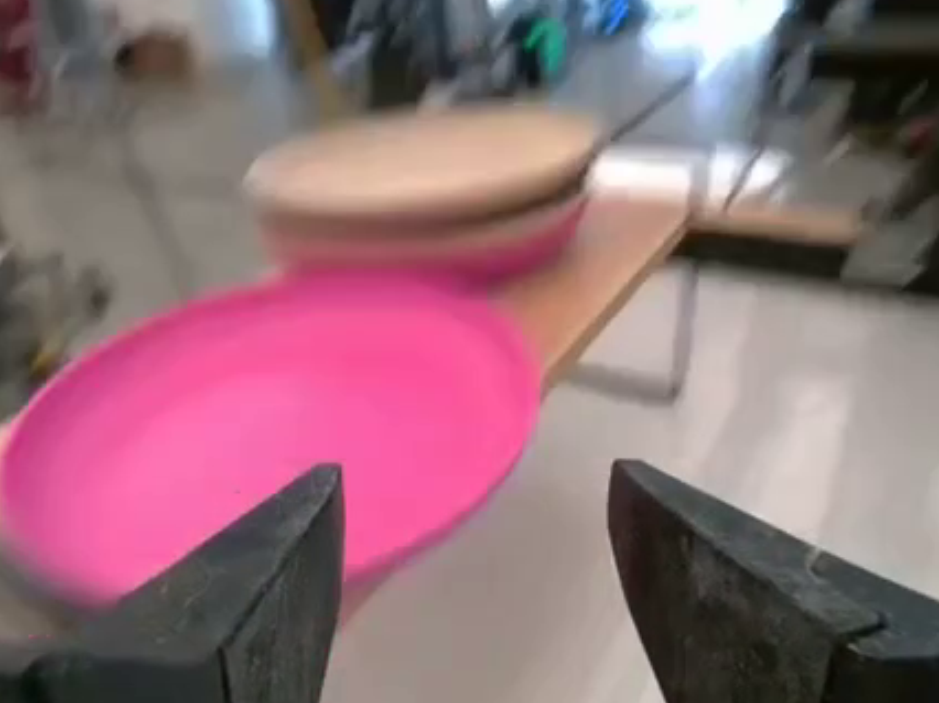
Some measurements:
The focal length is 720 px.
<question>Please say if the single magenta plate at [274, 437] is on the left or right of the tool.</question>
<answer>Left.</answer>
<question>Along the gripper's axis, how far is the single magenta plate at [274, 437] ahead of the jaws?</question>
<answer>Approx. 16.4 centimeters.</answer>
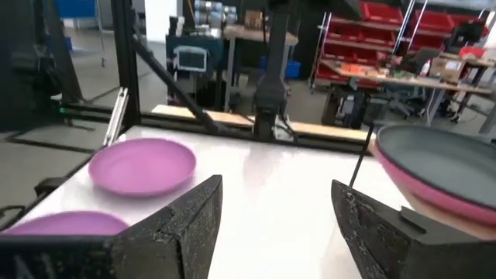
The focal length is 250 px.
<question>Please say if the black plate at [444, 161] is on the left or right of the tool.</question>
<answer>Right.</answer>
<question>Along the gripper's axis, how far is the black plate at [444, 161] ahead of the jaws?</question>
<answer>Approx. 20.8 centimeters.</answer>
